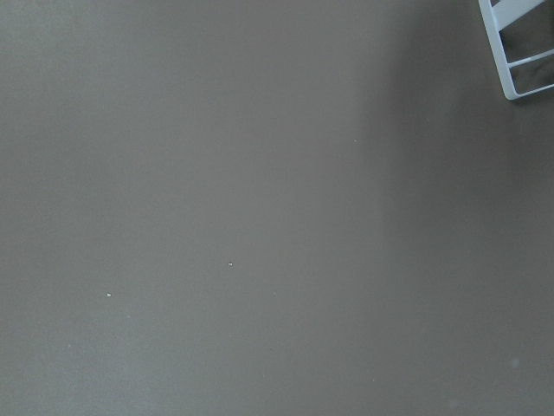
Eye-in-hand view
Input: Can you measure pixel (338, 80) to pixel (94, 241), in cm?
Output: 25.1 cm
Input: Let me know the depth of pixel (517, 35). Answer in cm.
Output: 34.3 cm
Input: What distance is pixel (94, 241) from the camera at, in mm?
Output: 347 mm
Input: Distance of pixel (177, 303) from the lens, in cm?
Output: 34.9 cm
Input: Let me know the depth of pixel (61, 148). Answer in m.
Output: 0.344 m
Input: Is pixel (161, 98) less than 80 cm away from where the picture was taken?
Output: Yes
